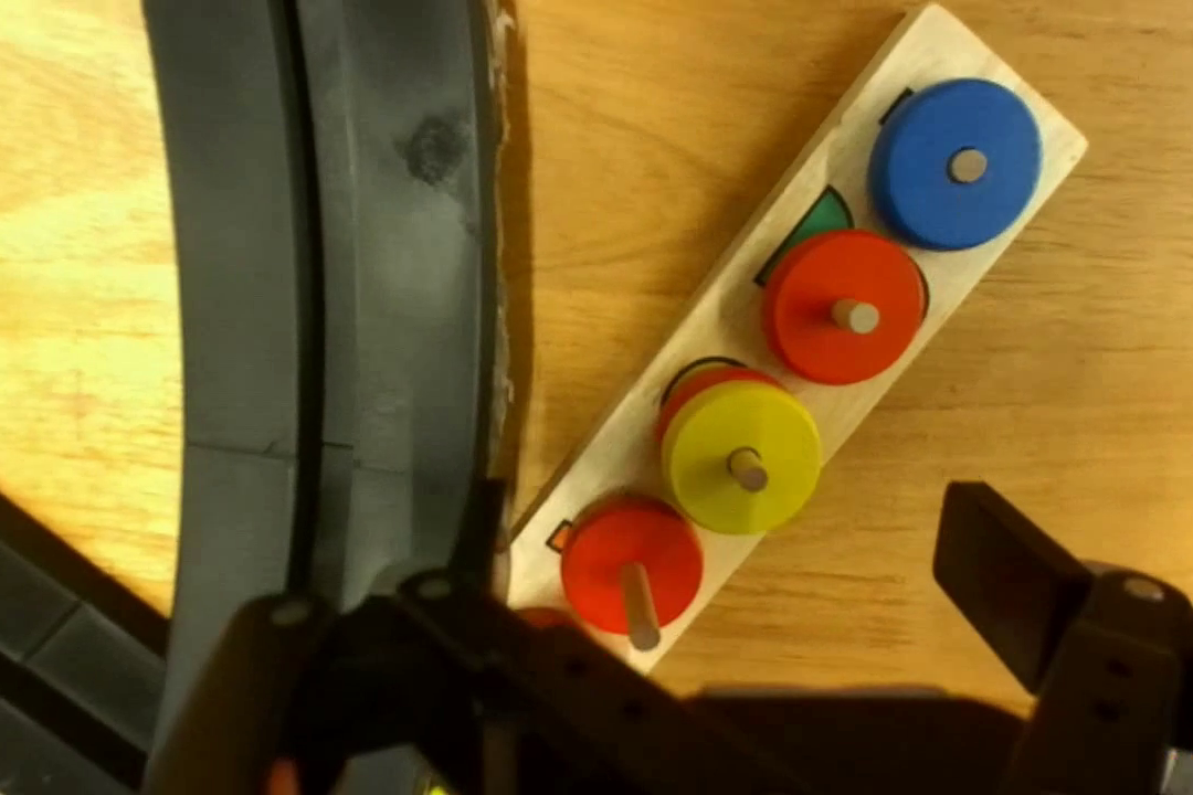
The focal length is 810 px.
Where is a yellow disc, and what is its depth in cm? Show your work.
Pixel: (715, 486)
Opposite edges: (669, 493), (813, 421)
Size in the image = sqrt((813 - 669)^2 + (493 - 421)^2) = 161 px
Physical size ≈ 3.6 cm
Depth = focal length * physical size / size in the image = 810 * 3.6 / 161 = 18.1 cm
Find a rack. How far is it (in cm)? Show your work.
Pixel: (721, 320)
Opposite edges: (704, 287), (866, 416)
Size in the image = sqrt((866 - 704)^2 + (416 - 287)^2) = 207 px
Physical size ≈ 5.2 cm
Depth = focal length * physical size / size in the image = 810 * 5.2 / 207 = 20.3 cm
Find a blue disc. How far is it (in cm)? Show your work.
Pixel: (953, 215)
Opposite edges: (869, 165), (1042, 165)
Size in the image = 1042 - 869 = 173 px
Physical size ≈ 3.6 cm
Depth = focal length * physical size / size in the image = 810 * 3.6 / 173 = 16.9 cm
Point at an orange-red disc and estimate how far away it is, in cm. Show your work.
Pixel: (805, 320)
Opposite edges: (812, 381), (873, 234)
Size in the image = sqrt((873 - 812)^2 + (381 - 234)^2) = 159 px
Physical size ≈ 3.5 cm
Depth = focal length * physical size / size in the image = 810 * 3.5 / 159 = 17.8 cm
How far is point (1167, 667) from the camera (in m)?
0.092
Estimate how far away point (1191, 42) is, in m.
0.200
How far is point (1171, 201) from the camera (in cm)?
21.1
